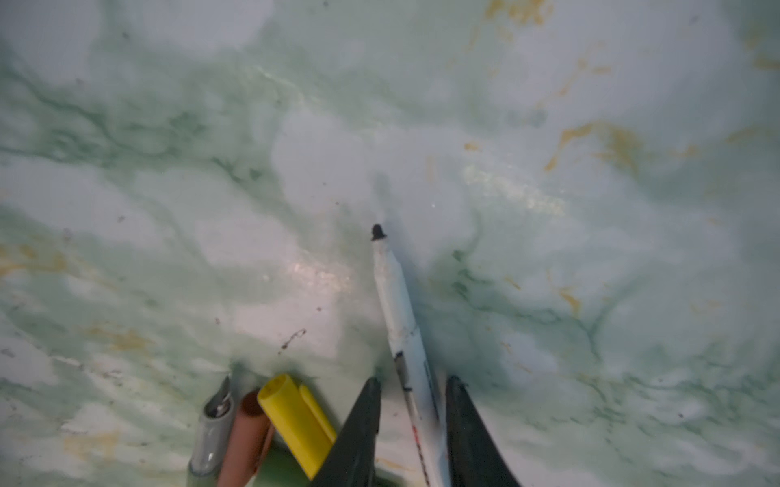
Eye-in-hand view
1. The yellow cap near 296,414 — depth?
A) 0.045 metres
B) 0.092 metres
B)
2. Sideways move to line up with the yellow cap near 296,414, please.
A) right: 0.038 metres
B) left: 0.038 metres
B)
